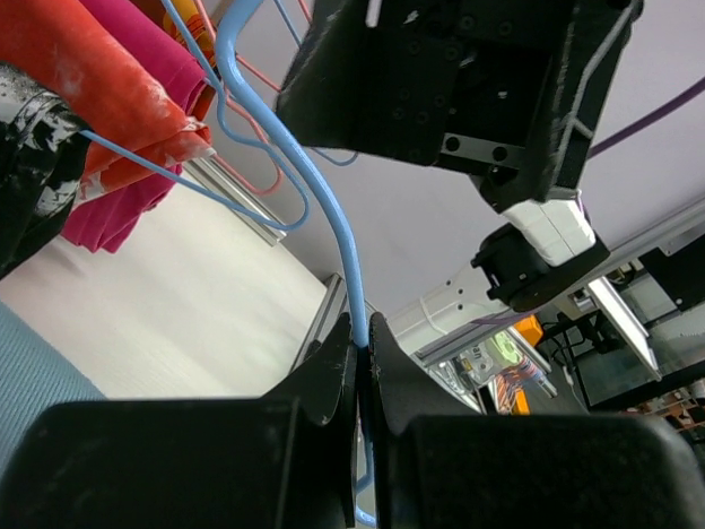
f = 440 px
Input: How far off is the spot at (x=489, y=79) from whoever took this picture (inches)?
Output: About 7.3 inches
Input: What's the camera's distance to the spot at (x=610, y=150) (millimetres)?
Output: About 707 millimetres
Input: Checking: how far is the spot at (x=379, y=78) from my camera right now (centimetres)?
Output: About 18.1 centimetres
